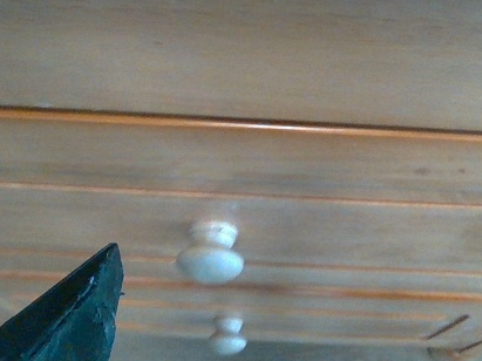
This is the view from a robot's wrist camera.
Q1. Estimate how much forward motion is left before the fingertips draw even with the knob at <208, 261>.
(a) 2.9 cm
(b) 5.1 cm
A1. b

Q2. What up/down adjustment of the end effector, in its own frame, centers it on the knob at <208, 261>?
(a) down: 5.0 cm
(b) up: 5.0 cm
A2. a

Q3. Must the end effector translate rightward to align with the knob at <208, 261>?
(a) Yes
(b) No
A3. b

